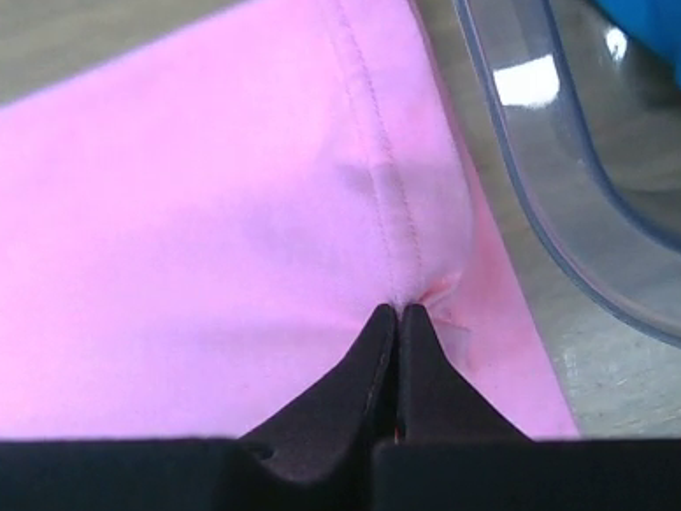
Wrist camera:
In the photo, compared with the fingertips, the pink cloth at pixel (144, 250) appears higher.
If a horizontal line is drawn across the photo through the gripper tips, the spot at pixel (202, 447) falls below it.
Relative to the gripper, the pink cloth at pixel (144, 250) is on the left.
